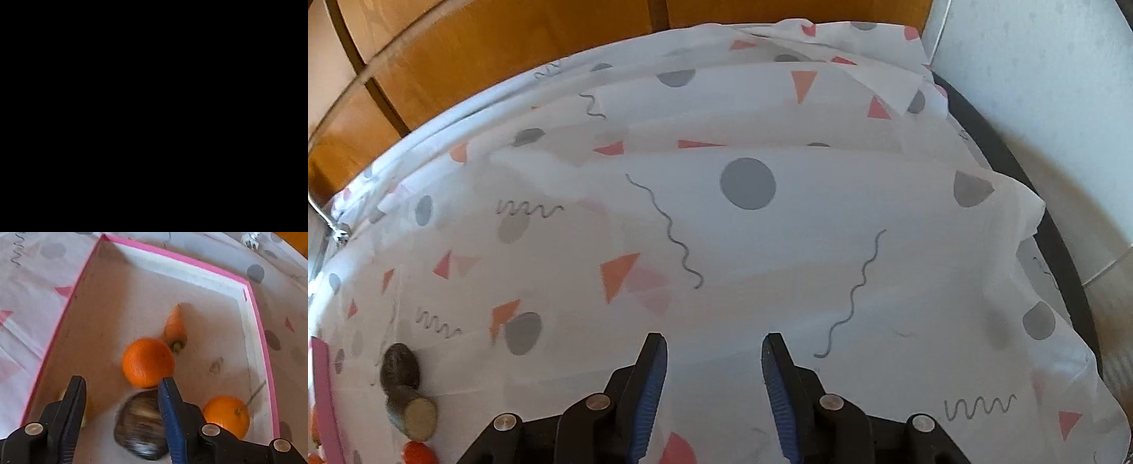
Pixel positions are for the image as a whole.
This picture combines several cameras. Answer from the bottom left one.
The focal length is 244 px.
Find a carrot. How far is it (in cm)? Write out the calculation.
Pixel: (175, 328)
Edge pixels: (164, 324), (187, 332)
Size in pixels = sqrt((187 - 164)**2 + (332 - 324)**2) = 24 px
True size ~ 2.2 cm
Depth = focal length * true size / size in pixels = 244 * 2.2 / 24 = 22.4 cm
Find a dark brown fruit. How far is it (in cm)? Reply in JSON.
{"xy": [141, 427], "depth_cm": 14.7}
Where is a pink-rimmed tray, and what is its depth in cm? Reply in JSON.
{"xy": [174, 258], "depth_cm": 26.6}
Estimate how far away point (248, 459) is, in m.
0.063
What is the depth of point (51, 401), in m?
0.165
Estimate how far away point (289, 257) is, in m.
0.409
